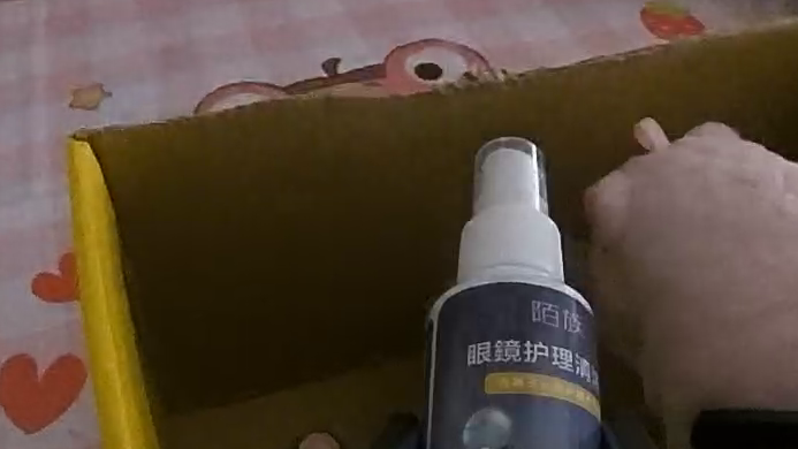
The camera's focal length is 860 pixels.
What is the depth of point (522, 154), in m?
0.188
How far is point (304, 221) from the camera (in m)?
0.220
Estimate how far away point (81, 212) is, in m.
0.162
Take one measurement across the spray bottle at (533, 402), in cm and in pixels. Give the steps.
Real size ≈ 2.8 cm
Edges: (427, 402), (598, 402)
Size in pixels = 598 - 427 = 171 px
